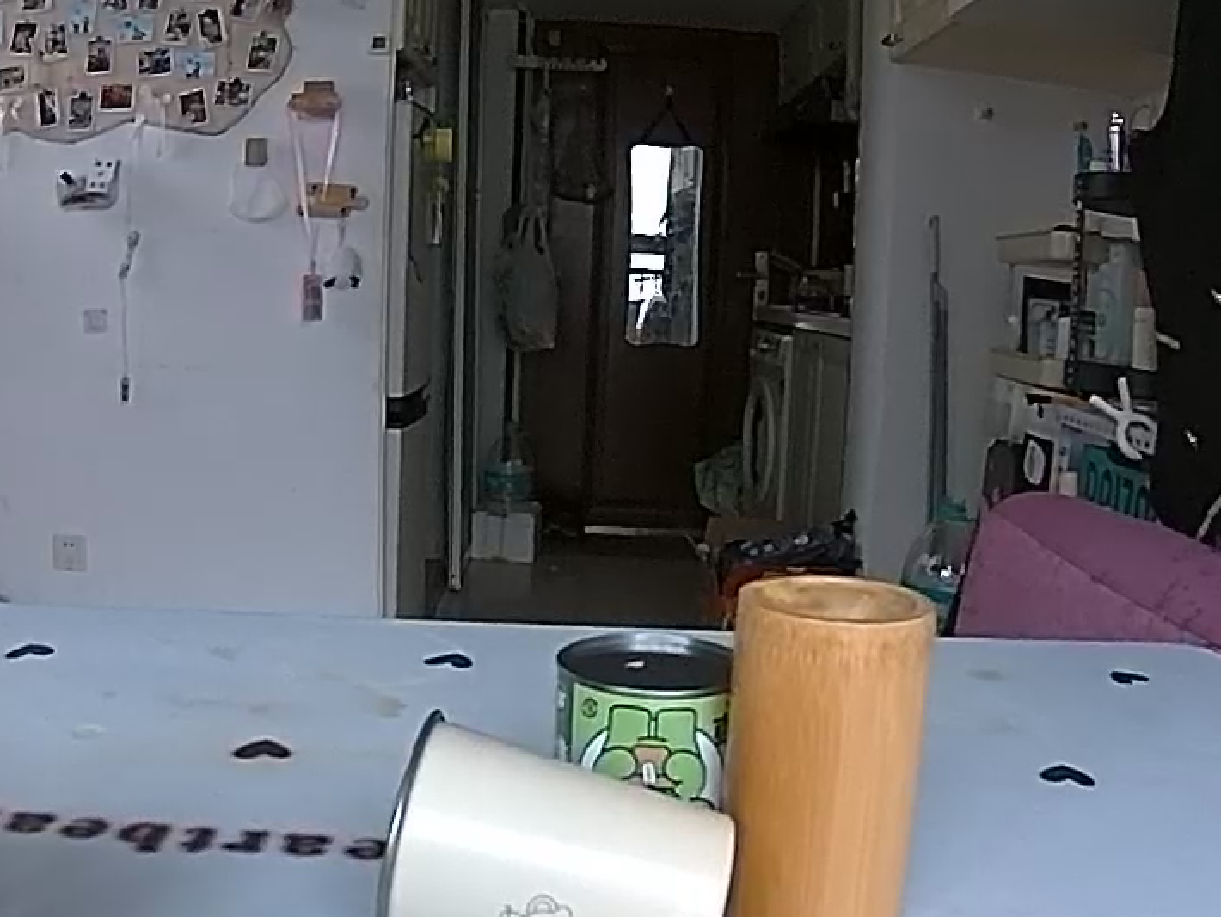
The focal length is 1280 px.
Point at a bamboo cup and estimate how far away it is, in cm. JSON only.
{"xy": [831, 673], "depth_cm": 40.1}
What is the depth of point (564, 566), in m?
4.251
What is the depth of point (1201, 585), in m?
0.921
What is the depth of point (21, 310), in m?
2.633
